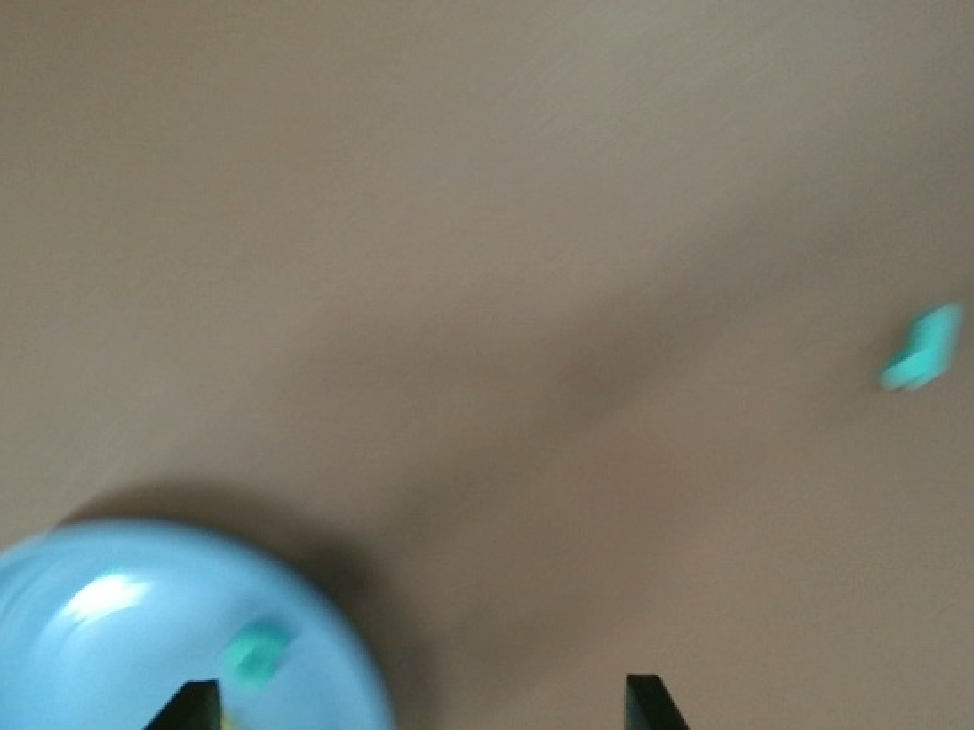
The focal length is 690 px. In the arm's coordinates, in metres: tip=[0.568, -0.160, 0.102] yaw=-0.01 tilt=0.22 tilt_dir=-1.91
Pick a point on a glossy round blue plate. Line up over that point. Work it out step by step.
Glossy round blue plate: pixel (59, 675)
Where the gripper would land: (464, 509)
Error right in the image ≈ -0.177 m
Error up in the image ≈ -0.078 m
Image right, in the arm's axes = (cos(yaw), sin(yaw)) = (cos(-0.01), sin(-0.01)) = (1.000, -0.010)
Image up, in the arm's axes = (-sin(yaw), cos(yaw)) = (0.010, 1.000)
Move = error right × image right + error up × image up = -0.177 × (1.000, -0.010) + (-0.078) × (0.010, 1.000) = (-0.178, -0.076) m
New position = tip + move = (0.568, -0.160) + (-0.178, -0.076) = (0.390, -0.236) m
Distance to move = √((-0.178)² + (-0.076)²) = 0.194 m
Lined up already (within 0.02 m)? 0.194 ≥ 0.02, so no
